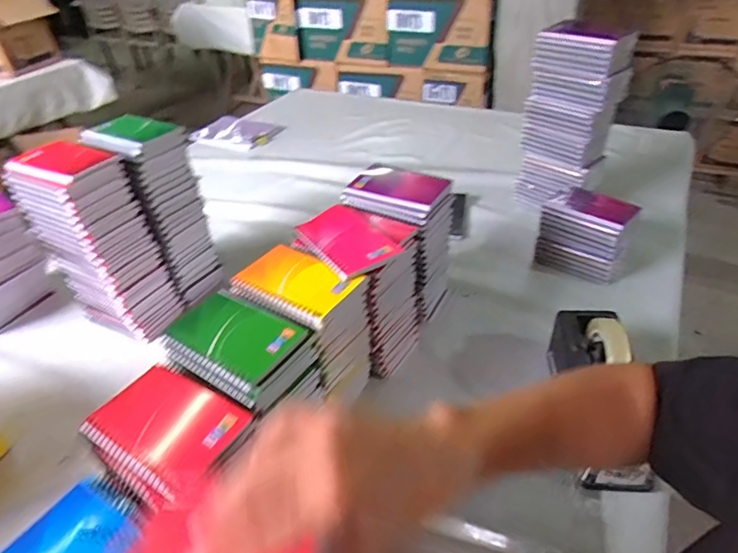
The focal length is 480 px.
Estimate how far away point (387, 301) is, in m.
0.593
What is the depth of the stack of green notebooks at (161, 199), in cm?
76.7
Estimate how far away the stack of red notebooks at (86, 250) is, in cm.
70.7
